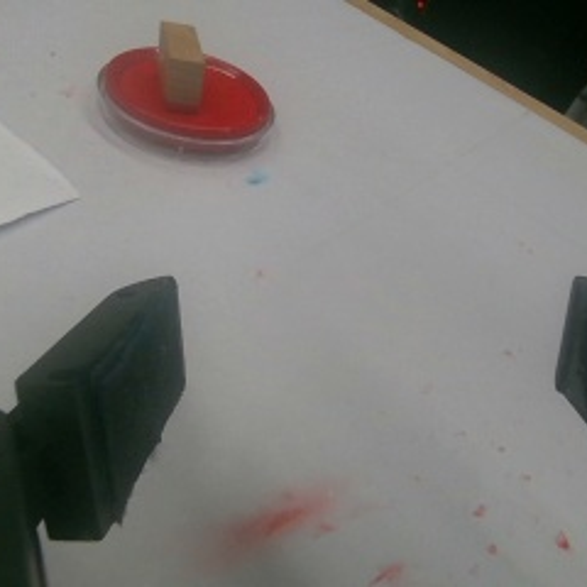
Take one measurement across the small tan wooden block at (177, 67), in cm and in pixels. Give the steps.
True size ≈ 1.7 cm
Endpoints: (162, 67), (204, 67)
Size in the image = 204 - 162 = 42 px
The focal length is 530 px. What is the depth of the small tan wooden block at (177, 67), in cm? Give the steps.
Distance = focal length * true size / size in the image = 530 * 1.7 / 42 = 21.5 cm
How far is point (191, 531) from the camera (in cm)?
13.1
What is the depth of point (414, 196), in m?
0.271
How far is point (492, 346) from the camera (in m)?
0.212
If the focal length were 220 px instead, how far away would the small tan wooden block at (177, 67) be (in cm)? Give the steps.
Distance = focal length * true size / size in the image = 220 * 1.7 / 42 = 8.9 cm
